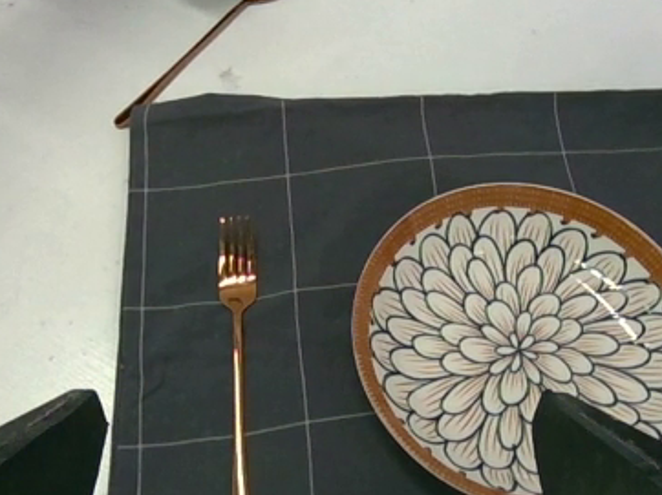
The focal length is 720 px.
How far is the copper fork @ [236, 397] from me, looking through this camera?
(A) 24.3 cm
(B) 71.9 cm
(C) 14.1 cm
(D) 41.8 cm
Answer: (D)
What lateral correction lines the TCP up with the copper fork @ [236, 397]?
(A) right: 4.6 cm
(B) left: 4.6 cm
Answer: (B)
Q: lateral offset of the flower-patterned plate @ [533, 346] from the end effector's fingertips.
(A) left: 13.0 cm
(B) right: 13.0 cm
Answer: (B)
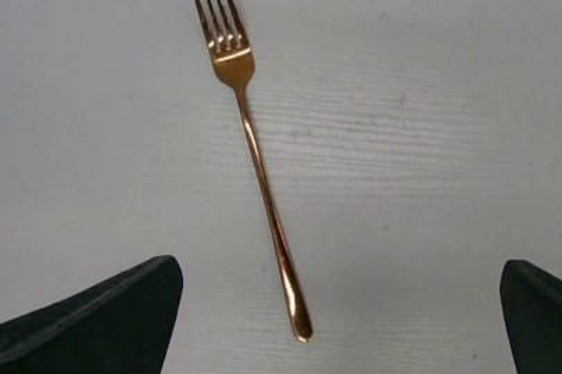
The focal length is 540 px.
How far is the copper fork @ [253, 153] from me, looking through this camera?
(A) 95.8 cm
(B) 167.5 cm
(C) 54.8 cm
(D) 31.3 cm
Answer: (D)
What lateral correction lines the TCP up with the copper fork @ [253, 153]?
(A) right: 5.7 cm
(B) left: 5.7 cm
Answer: (B)
